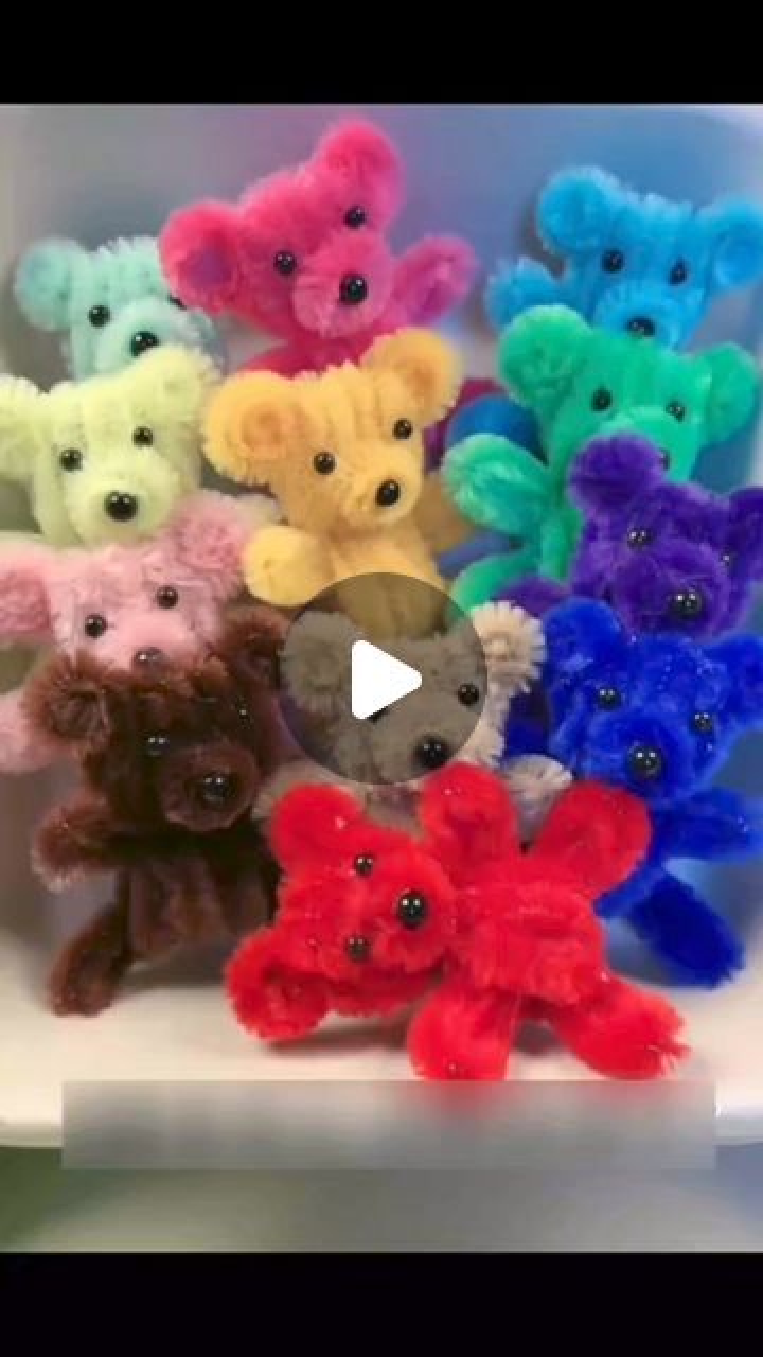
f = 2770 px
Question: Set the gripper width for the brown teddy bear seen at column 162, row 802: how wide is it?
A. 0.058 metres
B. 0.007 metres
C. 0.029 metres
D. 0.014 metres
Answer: A

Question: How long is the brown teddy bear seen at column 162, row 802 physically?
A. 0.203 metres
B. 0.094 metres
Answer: B

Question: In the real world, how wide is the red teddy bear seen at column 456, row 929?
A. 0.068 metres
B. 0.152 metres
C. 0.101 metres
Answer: A

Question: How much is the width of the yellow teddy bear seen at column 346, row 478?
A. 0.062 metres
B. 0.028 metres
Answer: A

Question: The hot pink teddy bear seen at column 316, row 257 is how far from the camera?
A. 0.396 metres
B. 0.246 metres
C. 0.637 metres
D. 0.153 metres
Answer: C

